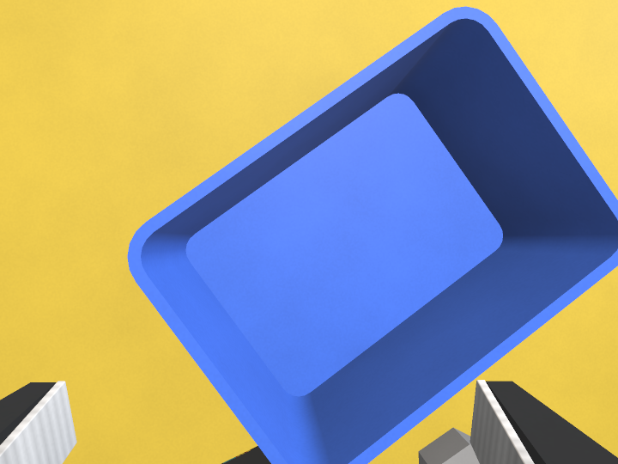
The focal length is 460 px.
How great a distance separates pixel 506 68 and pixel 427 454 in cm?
12.3

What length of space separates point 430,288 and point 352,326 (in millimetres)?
30

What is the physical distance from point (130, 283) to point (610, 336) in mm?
171

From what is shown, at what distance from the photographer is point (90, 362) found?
15.0 centimetres

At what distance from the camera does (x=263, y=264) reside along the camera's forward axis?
153 millimetres

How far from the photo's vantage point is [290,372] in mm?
153

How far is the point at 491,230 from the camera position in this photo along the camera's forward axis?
0.160 metres

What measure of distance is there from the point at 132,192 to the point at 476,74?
4.37 inches

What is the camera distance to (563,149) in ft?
0.354

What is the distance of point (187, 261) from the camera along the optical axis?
14.7cm

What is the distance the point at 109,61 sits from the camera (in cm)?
15.2

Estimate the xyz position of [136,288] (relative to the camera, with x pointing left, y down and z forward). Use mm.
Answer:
(57, 19, 152)

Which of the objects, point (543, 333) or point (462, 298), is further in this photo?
point (543, 333)

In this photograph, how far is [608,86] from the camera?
0.552 ft

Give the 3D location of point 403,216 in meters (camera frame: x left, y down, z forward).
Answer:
(-0.033, -0.005, 0.157)
